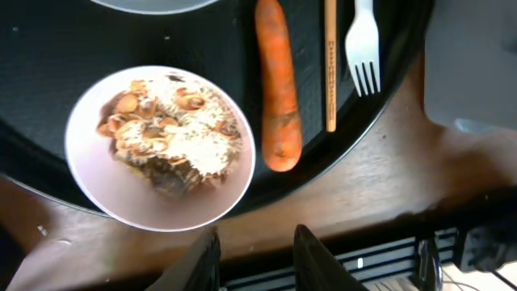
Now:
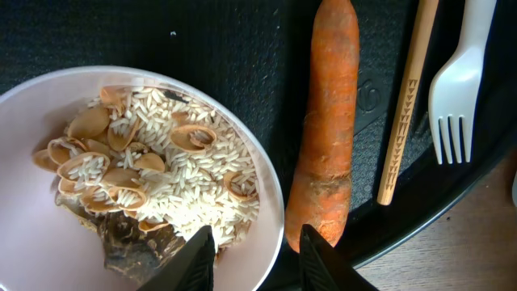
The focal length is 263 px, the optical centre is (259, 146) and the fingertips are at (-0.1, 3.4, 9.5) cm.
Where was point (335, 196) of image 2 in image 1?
[289, 126]
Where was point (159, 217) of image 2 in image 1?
[180, 156]
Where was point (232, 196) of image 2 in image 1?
[222, 136]
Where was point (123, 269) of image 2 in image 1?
[165, 189]
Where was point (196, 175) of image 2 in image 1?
[198, 126]
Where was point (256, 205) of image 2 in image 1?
[239, 141]
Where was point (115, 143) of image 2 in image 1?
[144, 114]
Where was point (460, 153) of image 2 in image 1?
[372, 86]
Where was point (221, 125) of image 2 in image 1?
[208, 92]
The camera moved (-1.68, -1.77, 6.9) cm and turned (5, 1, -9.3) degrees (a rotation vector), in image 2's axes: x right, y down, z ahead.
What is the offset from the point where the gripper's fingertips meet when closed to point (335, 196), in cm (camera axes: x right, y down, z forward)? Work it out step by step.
Same point in image 1: (289, 126)
Lens distortion: small
Without the rotation = (289, 126) rotated by (-5, -1, 9.3) degrees = (285, 154)
Disparity in x = 285 - 335 = -50 px
Pixels from centre = 285 - 259 = 26 px
Depth = (focal length · move right - pixels from centre · move ahead) / disparity = (263 · (-1.68) - 26 · 6.9) / (-50) = (-441.84 - 179.4) / (-50) = -621.24 / (-50) = 12.4 cm
Right of the camera = (x - centre x) · depth / focal length = (335 - 259) · 12.4 / 263 = 3.6 cm
Down from the camera = (y - centre y) · depth / focal length = (196 - 146) · 12.4 / 263 = 2.4 cm
From the fingertips = (right, down, depth) - fingertips = (3.6, 2.4, 12.4) - (-0.1, 3.4, 9.5) = (3.7, -1.0, 2.9) cm
Would the fingertips close on that exact spot? no
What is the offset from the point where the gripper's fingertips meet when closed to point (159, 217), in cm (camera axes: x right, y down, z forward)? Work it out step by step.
Same point in image 1: (180, 156)
Lens distortion: small
Without the rotation = (180, 156) rotated by (-5, -1, 9.3) degrees = (172, 166)
Disparity in y = 166 - 217 = -51 px
Pixels from centre = 166 - 146 = 20 px
Depth = (focal length · move down - pixels from centre · move ahead) / disparity = (263 · (-1.77) - 20 · 6.9) / (-51) = (-465.51 - 138) / (-51) = -603.51 / (-51) = 11.8 cm
Right of the camera = (x - centre x) · depth / focal length = (159 - 259) · 11.8 / 263 = -4.5 cm
Down from the camera = (y - centre y) · depth / focal length = (217 - 146) · 11.8 / 263 = 3.2 cm
From the fingertips = (right, down, depth) - fingertips = (-4.5, 3.2, 11.8) - (-0.1, 3.4, 9.5) = (-4.4, -0.2, 2.3) cm
Would the fingertips close on that exact spot? no
